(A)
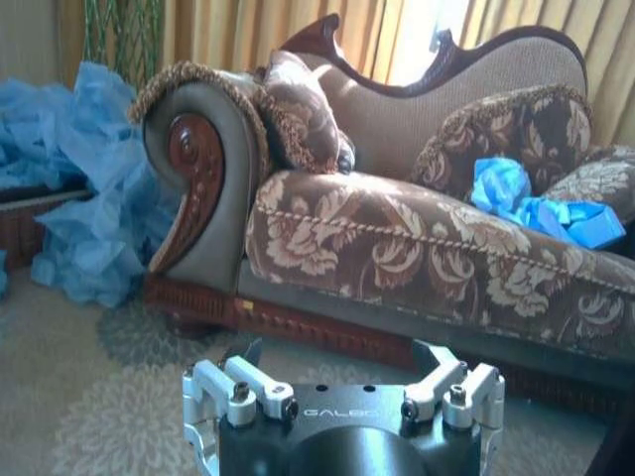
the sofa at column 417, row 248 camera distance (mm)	862
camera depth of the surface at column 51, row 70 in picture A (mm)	1858
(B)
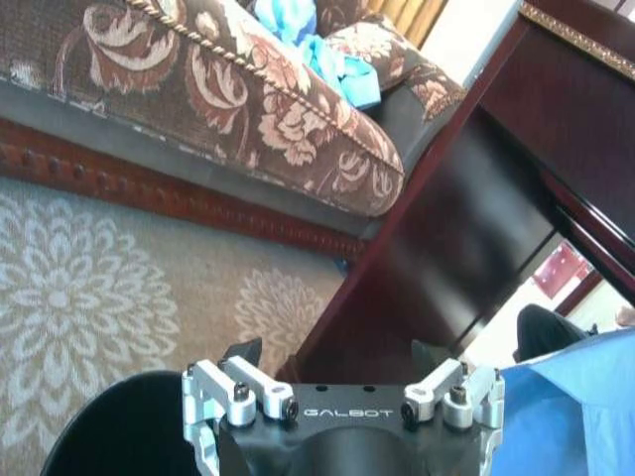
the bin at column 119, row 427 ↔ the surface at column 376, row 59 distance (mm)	1129
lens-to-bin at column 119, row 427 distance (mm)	367
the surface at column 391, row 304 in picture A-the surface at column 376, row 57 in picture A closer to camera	surface at column 391, row 304 in picture A
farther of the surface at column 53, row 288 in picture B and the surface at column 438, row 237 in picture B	surface at column 438, row 237 in picture B
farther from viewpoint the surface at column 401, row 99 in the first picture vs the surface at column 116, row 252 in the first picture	surface at column 401, row 99 in the first picture
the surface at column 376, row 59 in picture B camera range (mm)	1178
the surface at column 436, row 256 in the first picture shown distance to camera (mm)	866
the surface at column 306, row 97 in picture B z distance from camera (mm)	790
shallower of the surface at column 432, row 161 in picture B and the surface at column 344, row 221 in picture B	surface at column 432, row 161 in picture B
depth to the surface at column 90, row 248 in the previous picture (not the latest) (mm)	997
